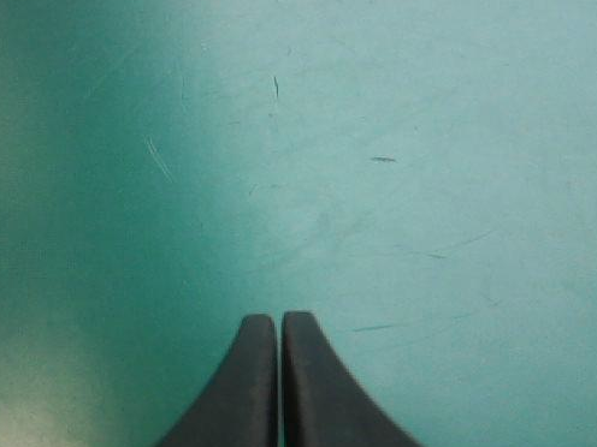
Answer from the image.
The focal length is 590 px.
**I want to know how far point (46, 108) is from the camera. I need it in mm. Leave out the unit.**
228

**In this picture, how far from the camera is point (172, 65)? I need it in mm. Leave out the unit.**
233

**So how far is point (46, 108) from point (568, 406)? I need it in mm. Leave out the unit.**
217

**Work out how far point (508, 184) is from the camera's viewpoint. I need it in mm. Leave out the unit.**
226

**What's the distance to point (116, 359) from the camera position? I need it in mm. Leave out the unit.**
207

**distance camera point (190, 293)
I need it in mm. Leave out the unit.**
213

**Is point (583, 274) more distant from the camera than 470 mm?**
No

